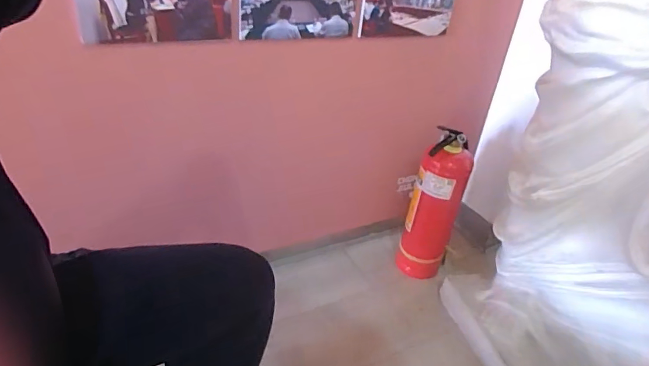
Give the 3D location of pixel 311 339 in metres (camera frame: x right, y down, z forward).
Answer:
(-0.033, 0.391, 1.077)

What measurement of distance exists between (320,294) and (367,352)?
21.8cm

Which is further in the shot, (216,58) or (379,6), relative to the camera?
(379,6)

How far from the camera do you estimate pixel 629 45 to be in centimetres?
63.6

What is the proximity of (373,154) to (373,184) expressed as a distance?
10.1cm

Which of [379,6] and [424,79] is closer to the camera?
[379,6]

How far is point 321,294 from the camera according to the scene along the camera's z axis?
1197 millimetres

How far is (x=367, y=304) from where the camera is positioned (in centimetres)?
117.6

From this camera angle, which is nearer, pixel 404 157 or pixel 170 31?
pixel 170 31

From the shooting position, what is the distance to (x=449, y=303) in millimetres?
1163

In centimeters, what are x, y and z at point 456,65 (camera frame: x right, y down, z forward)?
(34.4, -30.5, 112.1)

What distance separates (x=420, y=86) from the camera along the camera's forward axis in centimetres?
114.6

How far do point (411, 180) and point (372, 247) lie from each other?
0.801 ft

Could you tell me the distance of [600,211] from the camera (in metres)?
0.865

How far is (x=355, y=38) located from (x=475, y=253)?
0.822 meters

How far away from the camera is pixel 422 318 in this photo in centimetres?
114.0

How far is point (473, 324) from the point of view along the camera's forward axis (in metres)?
1.082

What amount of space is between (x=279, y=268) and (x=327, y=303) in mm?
181

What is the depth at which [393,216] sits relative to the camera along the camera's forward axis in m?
1.356

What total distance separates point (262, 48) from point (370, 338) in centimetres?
73.4

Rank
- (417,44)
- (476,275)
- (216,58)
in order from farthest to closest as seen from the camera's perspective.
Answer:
(476,275)
(417,44)
(216,58)

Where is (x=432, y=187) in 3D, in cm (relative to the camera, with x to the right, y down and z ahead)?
(28.0, 1.3, 112.0)

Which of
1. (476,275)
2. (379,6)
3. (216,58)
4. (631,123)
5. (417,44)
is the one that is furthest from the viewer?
(476,275)
